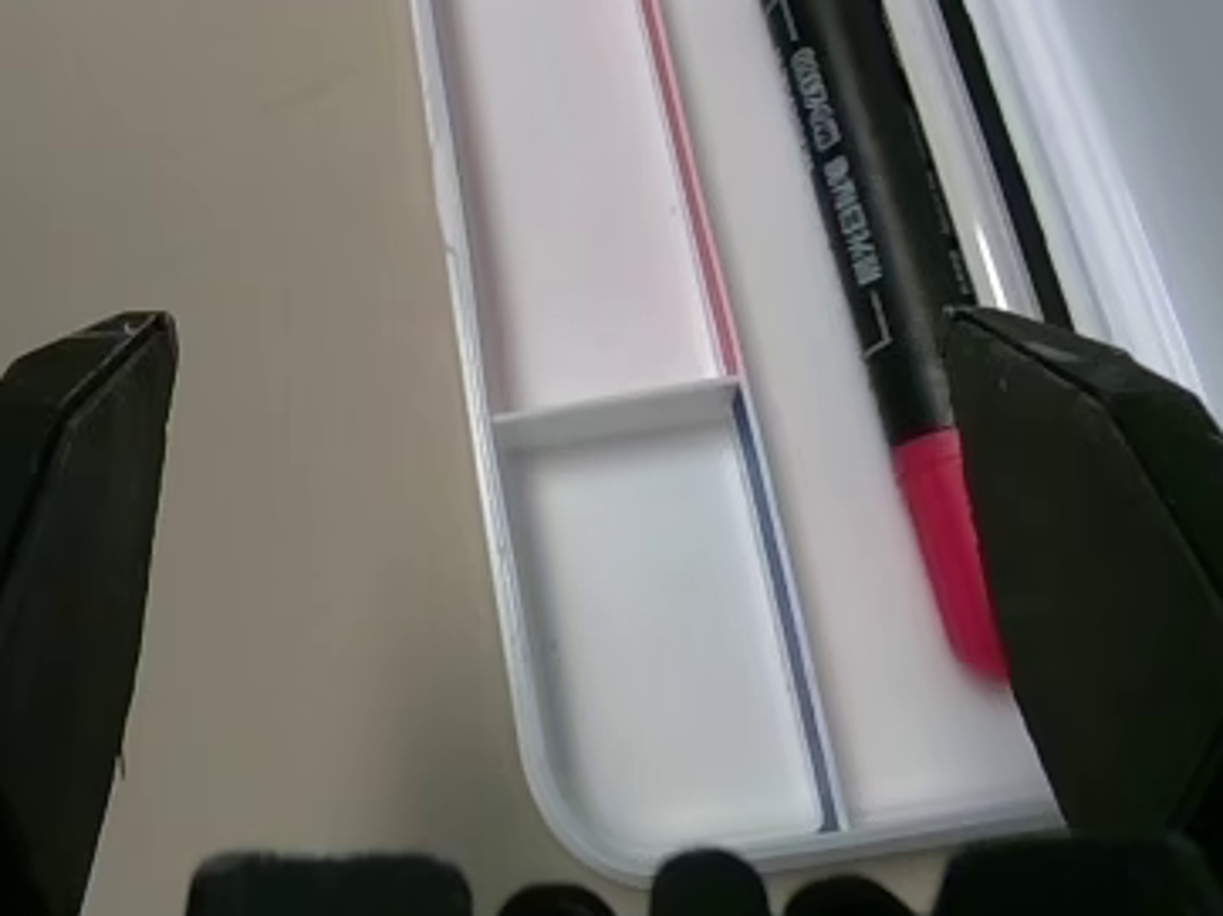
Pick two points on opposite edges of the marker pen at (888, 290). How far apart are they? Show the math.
Real size ≈ 1.6 cm
Edges: (849, 302), (959, 271)
Size in the image = √((959 - 849)² + (302 - 271)²) = 114 px
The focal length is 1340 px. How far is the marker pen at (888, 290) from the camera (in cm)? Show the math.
Depth = focal length × real size / size in the image = 1340 × 1.6 / 114 = 18.8 cm
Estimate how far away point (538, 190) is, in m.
0.211
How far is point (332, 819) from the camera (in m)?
0.180
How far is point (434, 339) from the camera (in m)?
0.207
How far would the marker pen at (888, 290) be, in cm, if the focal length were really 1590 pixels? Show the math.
Depth = focal length × real size / size in the image = 1590 × 1.6 / 114 = 22.3 cm
